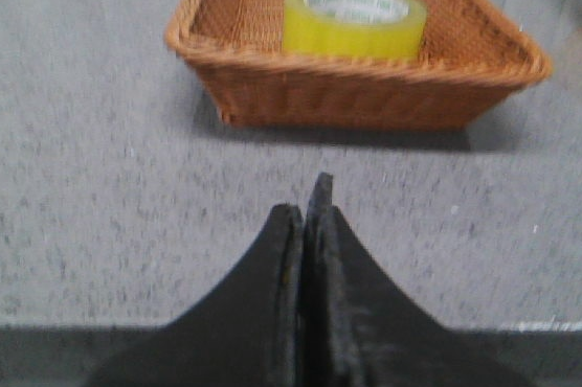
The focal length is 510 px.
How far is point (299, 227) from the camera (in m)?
0.11
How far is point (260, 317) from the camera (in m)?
0.07
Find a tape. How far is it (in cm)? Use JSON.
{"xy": [320, 17], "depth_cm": 36.4}
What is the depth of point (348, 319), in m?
0.07
